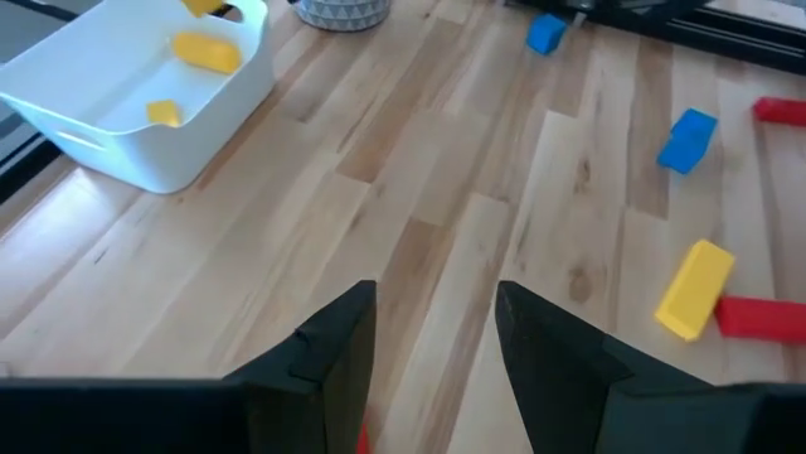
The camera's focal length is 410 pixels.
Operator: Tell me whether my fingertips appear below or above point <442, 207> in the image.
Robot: below
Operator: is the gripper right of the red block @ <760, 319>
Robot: no
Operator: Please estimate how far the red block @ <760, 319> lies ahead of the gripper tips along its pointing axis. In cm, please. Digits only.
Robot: 17.3
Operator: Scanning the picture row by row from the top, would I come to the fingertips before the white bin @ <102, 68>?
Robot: no
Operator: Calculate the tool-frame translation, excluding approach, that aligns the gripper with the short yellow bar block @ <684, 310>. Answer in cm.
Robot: 20.6 to the right and 11.0 down
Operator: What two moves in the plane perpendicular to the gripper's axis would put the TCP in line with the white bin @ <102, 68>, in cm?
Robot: 30.2 to the left and 6.9 up
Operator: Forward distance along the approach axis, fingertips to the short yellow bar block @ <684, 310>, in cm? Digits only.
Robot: 17.8
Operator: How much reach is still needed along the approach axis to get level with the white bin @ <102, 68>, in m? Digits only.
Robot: 0.320
